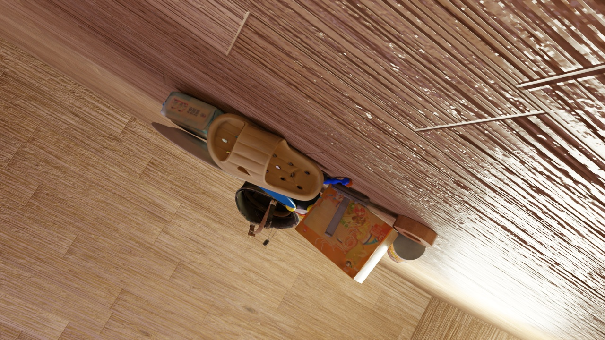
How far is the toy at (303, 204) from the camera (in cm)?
123.3
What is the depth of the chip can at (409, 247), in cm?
109.2
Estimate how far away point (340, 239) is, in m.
0.978
